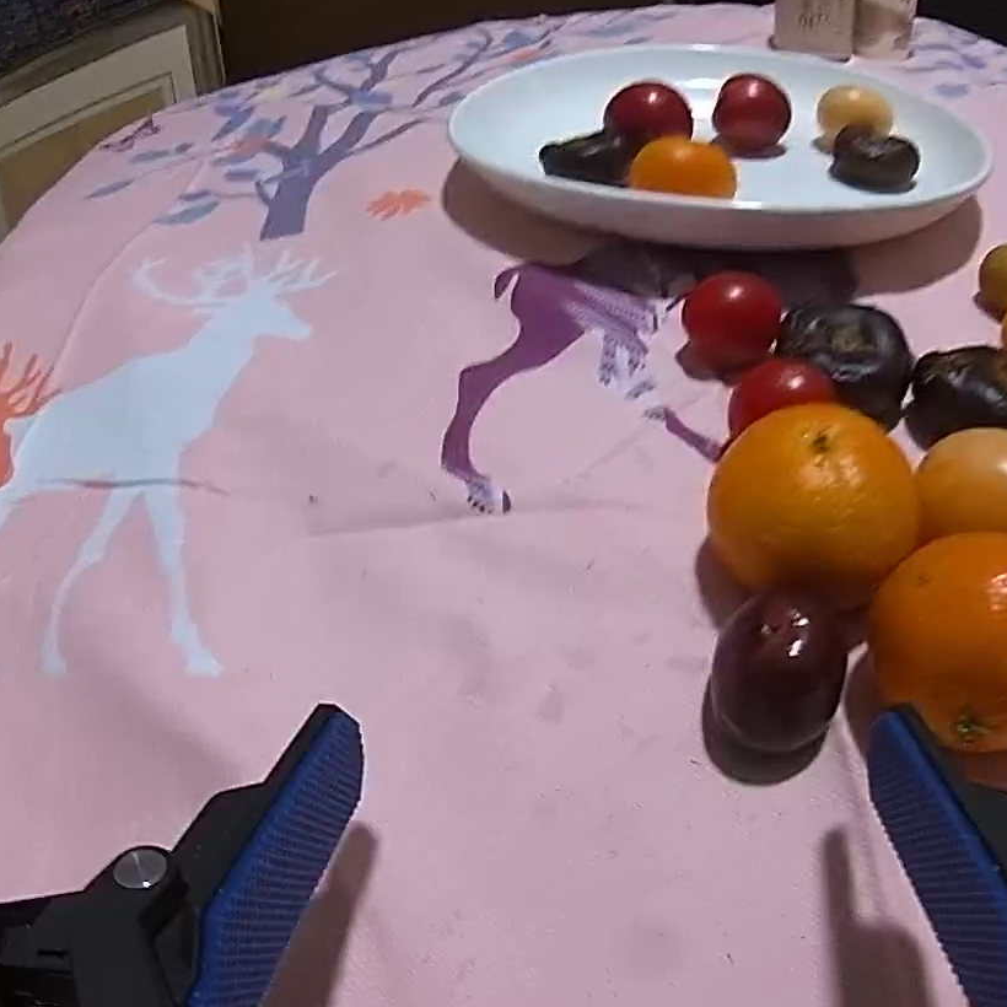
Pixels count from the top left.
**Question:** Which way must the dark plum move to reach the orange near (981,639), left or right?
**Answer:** right

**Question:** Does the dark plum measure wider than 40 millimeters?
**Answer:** no

